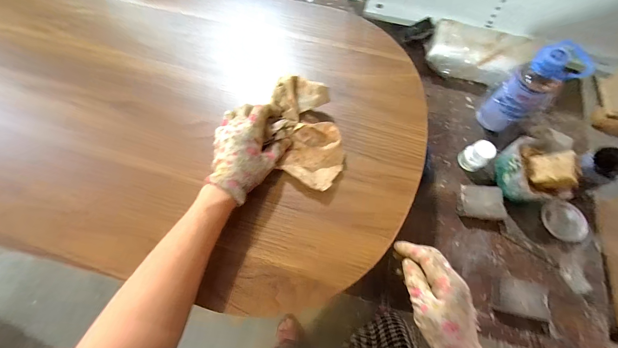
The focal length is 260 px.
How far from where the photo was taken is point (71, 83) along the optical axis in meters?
0.778

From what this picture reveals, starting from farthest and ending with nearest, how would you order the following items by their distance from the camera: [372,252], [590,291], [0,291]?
[0,291]
[590,291]
[372,252]

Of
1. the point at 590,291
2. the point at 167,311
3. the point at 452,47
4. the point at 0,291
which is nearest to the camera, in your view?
the point at 167,311

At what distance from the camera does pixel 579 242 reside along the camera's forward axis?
1.405ft

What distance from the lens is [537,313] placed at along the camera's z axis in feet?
1.234

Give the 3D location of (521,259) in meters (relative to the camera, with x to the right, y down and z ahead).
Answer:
(0.348, 0.140, 0.426)

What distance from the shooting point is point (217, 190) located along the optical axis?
0.314 m

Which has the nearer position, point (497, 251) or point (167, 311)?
point (167, 311)

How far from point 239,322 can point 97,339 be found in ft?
3.453

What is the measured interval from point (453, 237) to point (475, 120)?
244 mm

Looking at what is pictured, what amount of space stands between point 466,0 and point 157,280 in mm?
737

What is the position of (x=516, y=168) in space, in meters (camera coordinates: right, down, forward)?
(0.335, -0.009, 0.420)

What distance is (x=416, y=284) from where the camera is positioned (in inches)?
11.90

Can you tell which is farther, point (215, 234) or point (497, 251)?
point (497, 251)

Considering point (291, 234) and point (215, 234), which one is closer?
point (215, 234)

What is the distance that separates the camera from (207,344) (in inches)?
43.84

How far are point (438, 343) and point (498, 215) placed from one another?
26.5cm

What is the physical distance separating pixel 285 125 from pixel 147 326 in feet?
0.900

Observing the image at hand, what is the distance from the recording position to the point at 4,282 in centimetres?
115.7

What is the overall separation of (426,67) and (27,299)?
178.9 centimetres

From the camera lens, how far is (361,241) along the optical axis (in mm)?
344

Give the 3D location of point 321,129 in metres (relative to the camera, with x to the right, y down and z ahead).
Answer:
(0.017, -0.062, 0.360)

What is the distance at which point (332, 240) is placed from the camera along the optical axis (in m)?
0.347
